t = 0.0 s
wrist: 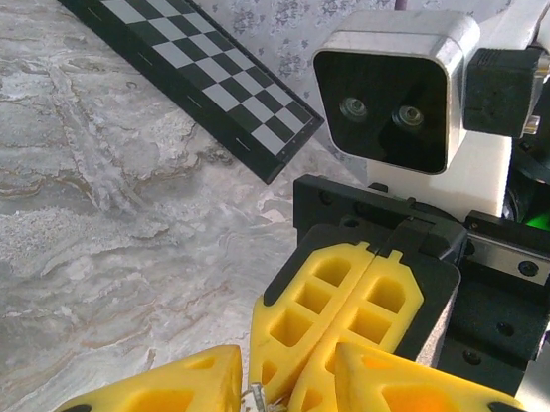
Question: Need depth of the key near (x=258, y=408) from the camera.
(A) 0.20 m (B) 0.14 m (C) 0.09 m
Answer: (C)

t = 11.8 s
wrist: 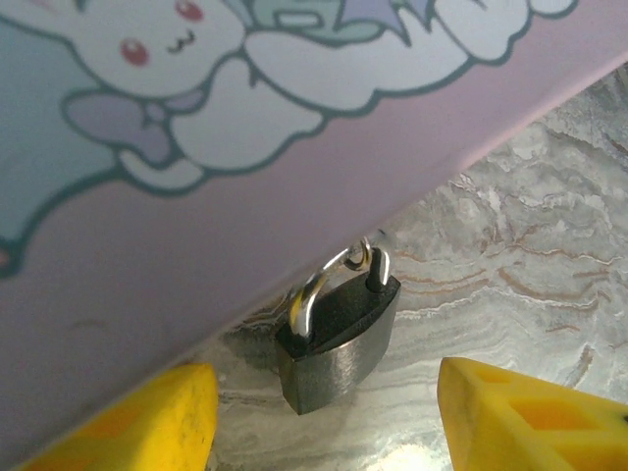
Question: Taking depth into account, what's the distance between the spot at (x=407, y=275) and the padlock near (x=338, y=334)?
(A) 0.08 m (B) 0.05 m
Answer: (B)

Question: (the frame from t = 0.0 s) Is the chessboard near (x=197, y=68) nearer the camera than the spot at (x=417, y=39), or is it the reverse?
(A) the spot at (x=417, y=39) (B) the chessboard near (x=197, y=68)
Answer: (A)

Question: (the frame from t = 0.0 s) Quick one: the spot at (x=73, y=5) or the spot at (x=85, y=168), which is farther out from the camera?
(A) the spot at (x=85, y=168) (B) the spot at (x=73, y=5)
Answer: (B)

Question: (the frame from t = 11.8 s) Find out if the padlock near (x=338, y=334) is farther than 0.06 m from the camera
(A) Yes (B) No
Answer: (A)

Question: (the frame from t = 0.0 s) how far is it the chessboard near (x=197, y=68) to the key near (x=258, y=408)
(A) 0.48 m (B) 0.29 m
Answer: (A)

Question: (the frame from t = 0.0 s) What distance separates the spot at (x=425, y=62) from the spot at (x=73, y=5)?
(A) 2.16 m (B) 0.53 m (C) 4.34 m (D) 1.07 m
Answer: (B)

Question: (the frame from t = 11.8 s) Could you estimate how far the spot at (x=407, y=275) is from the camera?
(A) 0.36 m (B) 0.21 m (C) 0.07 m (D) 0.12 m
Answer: (D)

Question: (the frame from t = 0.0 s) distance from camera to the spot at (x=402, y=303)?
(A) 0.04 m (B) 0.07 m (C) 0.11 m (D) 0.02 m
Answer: (C)

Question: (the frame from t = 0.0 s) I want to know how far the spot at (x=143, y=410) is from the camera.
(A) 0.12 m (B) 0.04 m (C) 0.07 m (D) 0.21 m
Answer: (C)

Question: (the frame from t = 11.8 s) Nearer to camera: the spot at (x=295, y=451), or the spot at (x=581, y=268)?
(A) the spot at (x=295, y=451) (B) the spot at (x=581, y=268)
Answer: (A)

